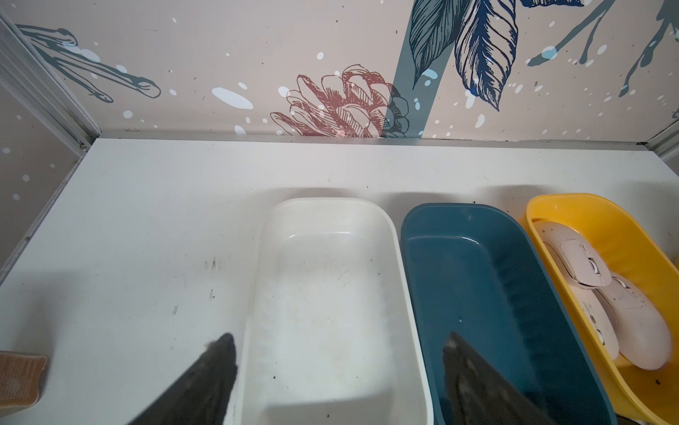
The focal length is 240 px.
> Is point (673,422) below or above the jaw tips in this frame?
below
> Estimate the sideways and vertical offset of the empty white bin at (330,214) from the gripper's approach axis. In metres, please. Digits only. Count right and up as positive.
-0.009, -0.063
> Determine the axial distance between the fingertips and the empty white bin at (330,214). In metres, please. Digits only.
0.219
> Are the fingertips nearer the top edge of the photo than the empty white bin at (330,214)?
no
